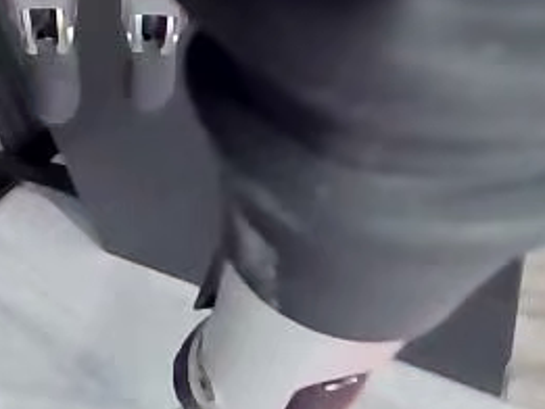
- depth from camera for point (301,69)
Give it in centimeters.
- 6.4 cm
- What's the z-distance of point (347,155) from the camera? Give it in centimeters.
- 7.4 cm
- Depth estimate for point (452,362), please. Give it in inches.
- 20.1 in
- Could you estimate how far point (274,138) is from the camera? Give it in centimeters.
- 7.6 cm
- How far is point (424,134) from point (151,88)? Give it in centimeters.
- 10.6 cm
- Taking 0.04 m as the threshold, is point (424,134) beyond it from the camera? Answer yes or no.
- Yes
